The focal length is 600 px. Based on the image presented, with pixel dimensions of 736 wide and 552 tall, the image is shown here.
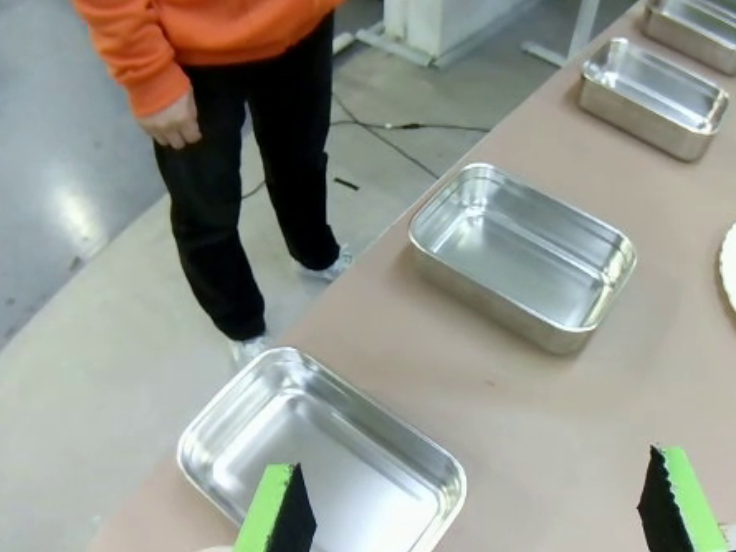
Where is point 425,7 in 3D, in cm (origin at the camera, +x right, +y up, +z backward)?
(20.4, 104.5, -216.6)

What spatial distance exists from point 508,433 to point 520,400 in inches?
1.27

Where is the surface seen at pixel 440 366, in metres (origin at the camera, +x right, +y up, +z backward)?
(0.061, -0.076, -0.498)

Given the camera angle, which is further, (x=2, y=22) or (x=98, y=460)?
(x=2, y=22)

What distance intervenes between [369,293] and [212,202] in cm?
66.0

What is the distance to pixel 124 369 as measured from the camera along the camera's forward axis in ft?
5.104

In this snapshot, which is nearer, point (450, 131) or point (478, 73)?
point (450, 131)

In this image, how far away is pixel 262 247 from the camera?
177.0 centimetres

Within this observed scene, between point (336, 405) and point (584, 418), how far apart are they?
0.204m

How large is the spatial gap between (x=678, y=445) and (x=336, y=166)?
1638mm

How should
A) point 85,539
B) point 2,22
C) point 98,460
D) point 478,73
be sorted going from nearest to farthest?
point 85,539, point 98,460, point 478,73, point 2,22

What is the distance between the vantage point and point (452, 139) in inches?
79.34

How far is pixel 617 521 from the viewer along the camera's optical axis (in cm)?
40.9

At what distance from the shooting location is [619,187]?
620mm

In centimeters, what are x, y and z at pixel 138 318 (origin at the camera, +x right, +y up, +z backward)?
(-66.6, -11.4, -164.9)

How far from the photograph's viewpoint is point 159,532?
412 millimetres

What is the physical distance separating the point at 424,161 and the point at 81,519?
4.876 feet

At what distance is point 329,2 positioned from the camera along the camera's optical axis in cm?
84.8

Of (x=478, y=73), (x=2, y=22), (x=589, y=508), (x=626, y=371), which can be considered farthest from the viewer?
(x=2, y=22)

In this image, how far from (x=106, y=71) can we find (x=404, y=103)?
1341 mm

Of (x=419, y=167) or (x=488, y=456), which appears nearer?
(x=488, y=456)

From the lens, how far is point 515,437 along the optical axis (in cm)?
45.7

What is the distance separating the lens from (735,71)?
75.4 centimetres
